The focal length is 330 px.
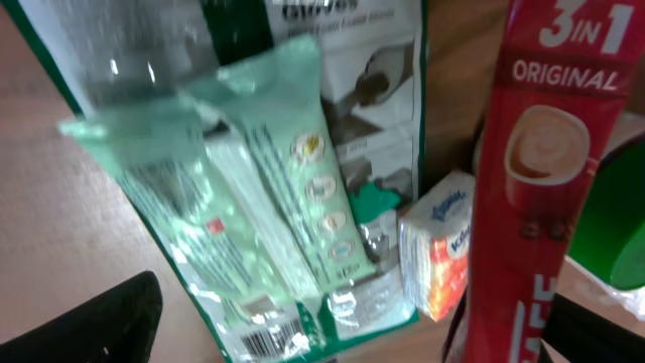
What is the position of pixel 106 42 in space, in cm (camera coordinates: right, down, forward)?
(-6.7, -4.3, 10.2)

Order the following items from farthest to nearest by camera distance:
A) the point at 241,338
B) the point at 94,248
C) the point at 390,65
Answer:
the point at 241,338 > the point at 94,248 > the point at 390,65

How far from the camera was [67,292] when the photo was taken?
158 millimetres

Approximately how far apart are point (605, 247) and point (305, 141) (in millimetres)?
122

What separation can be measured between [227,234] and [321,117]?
0.055 meters

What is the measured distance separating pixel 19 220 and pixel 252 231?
9.9cm

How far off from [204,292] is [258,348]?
2.34 inches

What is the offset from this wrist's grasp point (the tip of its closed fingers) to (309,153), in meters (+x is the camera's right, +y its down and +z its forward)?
(-0.003, -0.044, 0.020)

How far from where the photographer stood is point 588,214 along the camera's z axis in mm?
128

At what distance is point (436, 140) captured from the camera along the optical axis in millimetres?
176

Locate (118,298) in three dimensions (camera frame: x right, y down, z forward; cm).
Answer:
(-4.9, 2.9, 7.9)

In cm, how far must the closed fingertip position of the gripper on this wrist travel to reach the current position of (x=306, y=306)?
10.5

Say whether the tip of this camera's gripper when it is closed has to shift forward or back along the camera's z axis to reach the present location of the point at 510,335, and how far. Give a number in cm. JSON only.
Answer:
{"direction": "back", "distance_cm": 2.4}

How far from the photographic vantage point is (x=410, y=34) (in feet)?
0.422

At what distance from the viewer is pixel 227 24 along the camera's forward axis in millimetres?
106

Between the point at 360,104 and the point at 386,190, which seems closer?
the point at 360,104

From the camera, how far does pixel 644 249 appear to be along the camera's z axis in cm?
12.5

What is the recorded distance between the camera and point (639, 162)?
12.0 cm

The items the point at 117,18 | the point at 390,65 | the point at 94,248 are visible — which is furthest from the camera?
the point at 94,248

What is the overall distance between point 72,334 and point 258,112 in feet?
0.239

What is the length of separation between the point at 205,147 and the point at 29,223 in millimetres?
95

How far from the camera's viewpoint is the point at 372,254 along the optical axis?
0.180 metres

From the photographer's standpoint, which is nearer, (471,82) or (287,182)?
(287,182)

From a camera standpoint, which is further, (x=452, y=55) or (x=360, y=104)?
(x=452, y=55)

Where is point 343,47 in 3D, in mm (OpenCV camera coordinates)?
(9, -48, 118)

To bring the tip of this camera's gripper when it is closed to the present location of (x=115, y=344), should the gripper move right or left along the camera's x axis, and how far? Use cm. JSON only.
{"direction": "left", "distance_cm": 4.8}

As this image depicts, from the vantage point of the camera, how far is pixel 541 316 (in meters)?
0.064
